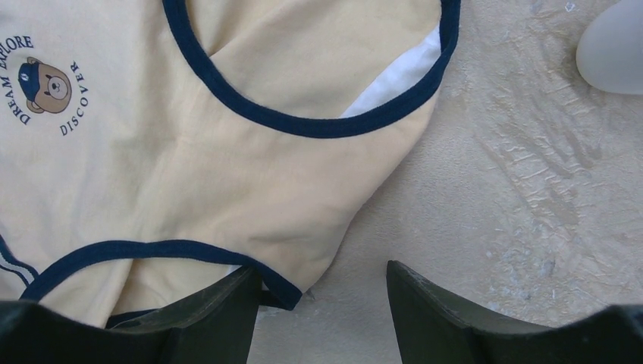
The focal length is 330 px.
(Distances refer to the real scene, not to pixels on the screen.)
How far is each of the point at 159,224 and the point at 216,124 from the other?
0.050 metres

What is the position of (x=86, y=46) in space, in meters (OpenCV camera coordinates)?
(-0.098, -0.057, 0.132)

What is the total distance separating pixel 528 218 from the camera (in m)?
0.149

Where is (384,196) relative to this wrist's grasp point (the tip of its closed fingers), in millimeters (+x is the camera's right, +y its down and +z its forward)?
(28, -31, 1)

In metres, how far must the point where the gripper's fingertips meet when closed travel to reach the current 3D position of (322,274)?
0.005

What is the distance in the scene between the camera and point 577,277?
15.3cm

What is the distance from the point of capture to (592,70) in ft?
0.404

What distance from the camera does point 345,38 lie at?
13.1cm

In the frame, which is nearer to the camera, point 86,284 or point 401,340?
point 401,340

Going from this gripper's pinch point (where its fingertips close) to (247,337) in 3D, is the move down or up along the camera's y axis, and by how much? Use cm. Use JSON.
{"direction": "down", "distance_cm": 1.8}

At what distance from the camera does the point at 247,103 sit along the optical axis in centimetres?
13.5

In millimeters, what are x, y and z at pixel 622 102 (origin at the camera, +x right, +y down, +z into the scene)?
(127, -36, 140)

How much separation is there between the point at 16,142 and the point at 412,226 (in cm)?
17.6

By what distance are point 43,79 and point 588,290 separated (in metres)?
0.260

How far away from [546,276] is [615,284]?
3.4cm

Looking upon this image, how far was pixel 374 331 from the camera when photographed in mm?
158

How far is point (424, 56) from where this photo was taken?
0.425 ft

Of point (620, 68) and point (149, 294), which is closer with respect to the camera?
point (620, 68)

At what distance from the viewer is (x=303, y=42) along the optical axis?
131 mm

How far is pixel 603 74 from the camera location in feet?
0.393

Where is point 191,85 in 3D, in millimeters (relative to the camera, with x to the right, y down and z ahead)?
(-56, -42, 135)

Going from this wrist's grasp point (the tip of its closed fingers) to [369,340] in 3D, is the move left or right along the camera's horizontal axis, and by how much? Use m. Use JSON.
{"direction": "right", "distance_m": 0.023}

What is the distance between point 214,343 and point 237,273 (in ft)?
0.125

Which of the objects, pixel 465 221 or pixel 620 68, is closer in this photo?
pixel 620 68

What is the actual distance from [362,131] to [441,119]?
0.119ft
